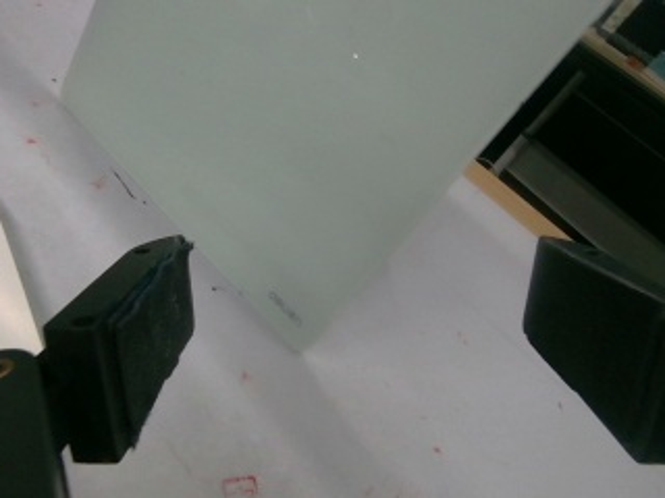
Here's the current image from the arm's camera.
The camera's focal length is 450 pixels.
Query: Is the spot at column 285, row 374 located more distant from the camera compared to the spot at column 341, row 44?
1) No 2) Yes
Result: 2
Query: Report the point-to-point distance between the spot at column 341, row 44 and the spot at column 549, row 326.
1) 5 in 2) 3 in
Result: 1
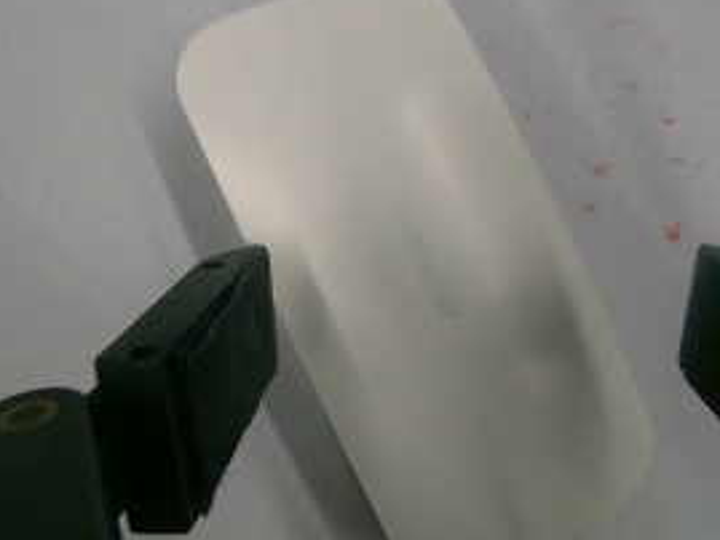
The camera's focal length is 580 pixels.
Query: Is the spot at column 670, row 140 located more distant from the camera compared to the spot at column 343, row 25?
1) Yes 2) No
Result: 1
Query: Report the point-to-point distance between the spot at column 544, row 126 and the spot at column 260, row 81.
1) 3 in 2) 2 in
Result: 1
